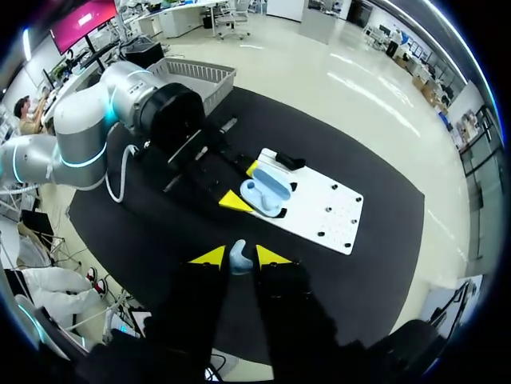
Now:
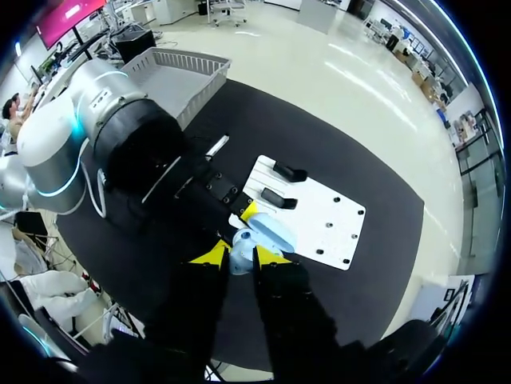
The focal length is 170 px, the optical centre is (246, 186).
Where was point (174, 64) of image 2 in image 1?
[186, 73]
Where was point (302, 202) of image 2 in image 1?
[301, 186]
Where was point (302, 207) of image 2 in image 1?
[301, 191]
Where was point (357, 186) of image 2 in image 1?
[354, 176]
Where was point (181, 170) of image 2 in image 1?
[201, 138]
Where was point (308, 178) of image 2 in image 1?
[306, 167]
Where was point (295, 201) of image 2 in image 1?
[295, 184]
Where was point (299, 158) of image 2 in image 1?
[299, 151]
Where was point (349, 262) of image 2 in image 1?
[350, 246]
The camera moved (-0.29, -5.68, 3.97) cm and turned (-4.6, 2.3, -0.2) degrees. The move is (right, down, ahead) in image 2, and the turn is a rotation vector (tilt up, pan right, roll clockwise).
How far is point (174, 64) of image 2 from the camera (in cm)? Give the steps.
Same point in image 1: (186, 73)
Lens distortion: too large to triangulate
Depth ≈ 41.4 cm
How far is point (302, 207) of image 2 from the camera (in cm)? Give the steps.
Same point in image 1: (301, 191)
Lens distortion: small
Corrected for the turn = (301, 191) rotated by (4.6, -2.3, 0.2) degrees = (294, 178)
Disparity in y = 178 - 207 = -29 px
Pixels from centre = 178 - 186 = -8 px
Depth = (focal length * move down - pixels from centre * move ahead) / disparity = (170 * (-5.68) - (-8) * 3.97) / (-29) = (-965.6 - (-31.76)) / (-29) = -933.84 / (-29) = 32.2 cm
